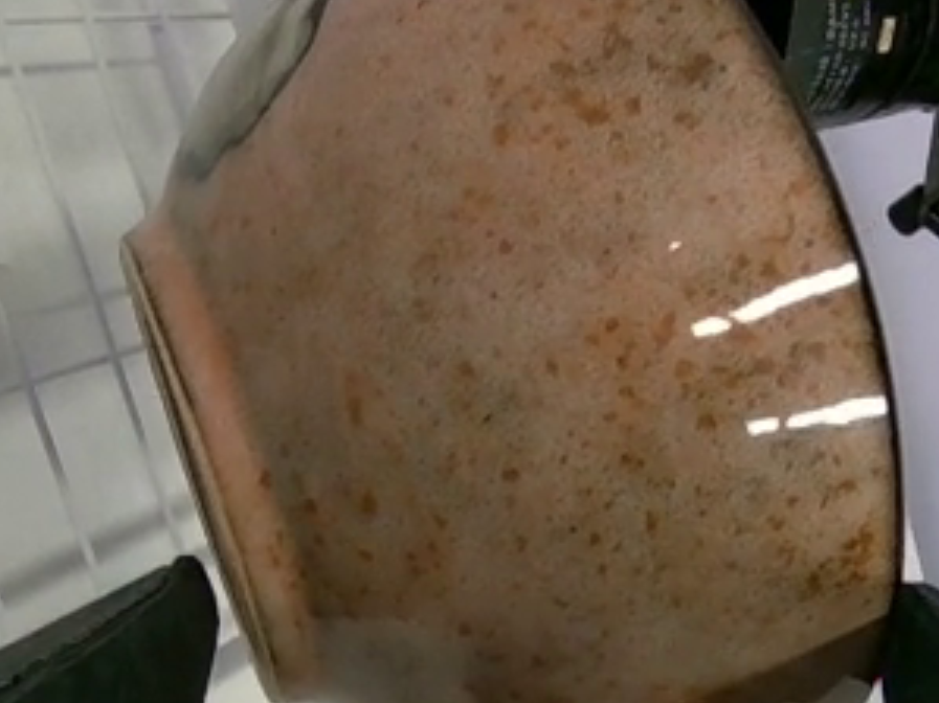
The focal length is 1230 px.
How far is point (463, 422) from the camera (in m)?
0.12
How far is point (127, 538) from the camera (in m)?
0.35
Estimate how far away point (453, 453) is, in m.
0.12
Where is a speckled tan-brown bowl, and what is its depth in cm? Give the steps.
Location: (494, 277)
Edges: (189, 471), (854, 254)
Span in pixels = √((854 − 189)² + (471 − 254)²) = 700 px
Real span ≈ 7.3 cm
Depth = focal length × real span / span in pixels = 1230 × 7.3 / 700 = 12.8 cm
